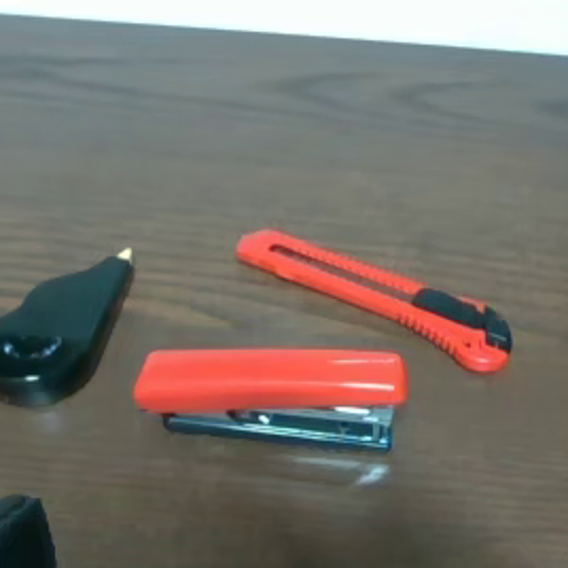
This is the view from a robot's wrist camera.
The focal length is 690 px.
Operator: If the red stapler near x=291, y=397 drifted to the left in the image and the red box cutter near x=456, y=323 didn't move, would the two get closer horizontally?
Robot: no
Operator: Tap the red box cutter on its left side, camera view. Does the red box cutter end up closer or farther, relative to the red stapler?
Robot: farther
